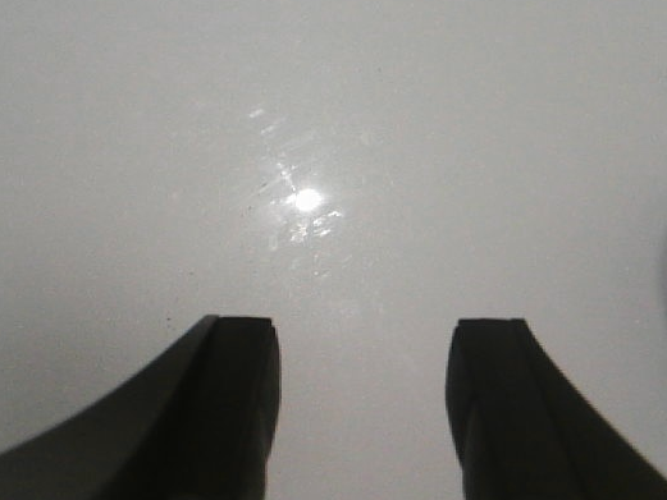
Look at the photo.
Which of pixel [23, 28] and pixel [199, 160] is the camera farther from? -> pixel [23, 28]
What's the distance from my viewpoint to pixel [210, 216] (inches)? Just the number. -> 15.5
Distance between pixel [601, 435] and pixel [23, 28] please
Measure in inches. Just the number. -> 20.2
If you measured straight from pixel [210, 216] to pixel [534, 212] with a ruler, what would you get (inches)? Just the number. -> 7.8
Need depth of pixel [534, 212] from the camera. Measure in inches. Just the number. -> 14.6
